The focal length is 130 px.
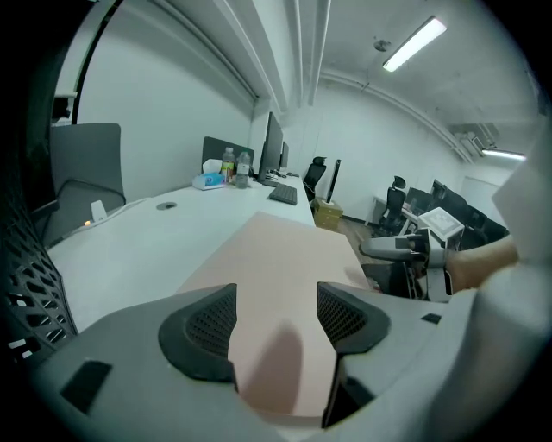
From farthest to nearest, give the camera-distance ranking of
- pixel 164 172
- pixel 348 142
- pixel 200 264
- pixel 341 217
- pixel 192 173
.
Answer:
pixel 341 217, pixel 348 142, pixel 192 173, pixel 164 172, pixel 200 264

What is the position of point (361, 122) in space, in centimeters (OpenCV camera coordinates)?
(172.1, -198.7, 197.5)

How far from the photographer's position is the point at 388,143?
79.12 inches

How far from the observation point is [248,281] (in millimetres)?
147

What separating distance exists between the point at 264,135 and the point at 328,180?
1.601 metres

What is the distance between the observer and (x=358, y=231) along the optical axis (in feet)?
7.409

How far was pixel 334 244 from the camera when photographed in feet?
0.844

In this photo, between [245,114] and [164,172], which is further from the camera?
[245,114]

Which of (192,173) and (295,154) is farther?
(295,154)

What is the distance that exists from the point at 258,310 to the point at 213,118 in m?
1.252

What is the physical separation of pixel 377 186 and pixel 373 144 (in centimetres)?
88.4

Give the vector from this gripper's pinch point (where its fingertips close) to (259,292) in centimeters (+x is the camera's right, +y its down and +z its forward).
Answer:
(-2.8, 2.8, 2.6)

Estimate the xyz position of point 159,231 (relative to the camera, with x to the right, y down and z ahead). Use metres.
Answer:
(-0.260, 0.025, 0.233)

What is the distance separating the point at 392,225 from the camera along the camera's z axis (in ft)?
5.366

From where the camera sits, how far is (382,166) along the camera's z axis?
2209mm

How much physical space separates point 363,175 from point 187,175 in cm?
298.4

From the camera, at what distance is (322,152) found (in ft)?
7.732

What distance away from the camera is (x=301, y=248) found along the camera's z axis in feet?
0.747

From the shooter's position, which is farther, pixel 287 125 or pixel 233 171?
pixel 287 125

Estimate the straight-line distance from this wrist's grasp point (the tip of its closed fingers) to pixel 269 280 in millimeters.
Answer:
52

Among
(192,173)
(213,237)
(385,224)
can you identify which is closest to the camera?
(213,237)

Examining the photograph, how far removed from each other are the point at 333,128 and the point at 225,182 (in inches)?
102.70

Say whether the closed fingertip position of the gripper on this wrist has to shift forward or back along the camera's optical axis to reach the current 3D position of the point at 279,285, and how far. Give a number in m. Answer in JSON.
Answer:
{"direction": "forward", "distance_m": 0.040}

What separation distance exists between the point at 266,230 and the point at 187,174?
2.802ft

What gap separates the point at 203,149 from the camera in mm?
549

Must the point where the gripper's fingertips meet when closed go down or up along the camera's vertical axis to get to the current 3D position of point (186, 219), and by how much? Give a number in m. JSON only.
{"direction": "up", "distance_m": 0.055}

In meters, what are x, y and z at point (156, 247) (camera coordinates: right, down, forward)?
(-0.228, 0.051, 0.193)
